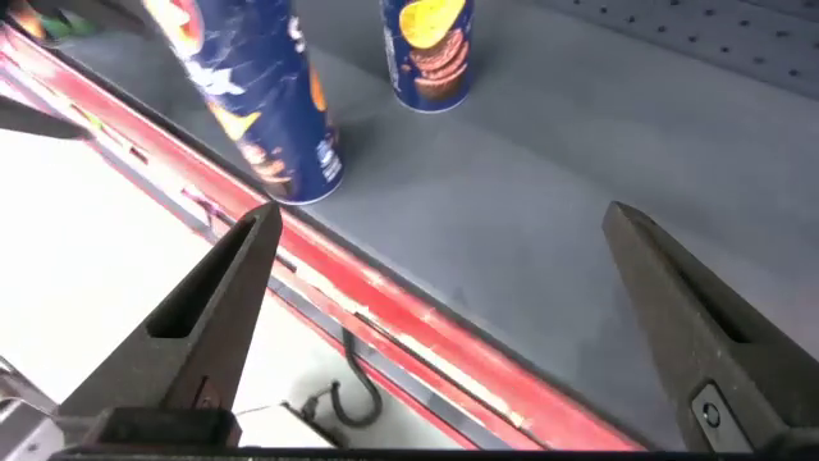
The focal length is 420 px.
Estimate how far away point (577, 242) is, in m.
0.282
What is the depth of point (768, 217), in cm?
28.1
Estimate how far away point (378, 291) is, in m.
0.297
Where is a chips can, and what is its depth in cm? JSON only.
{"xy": [234, 37], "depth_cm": 17.3}
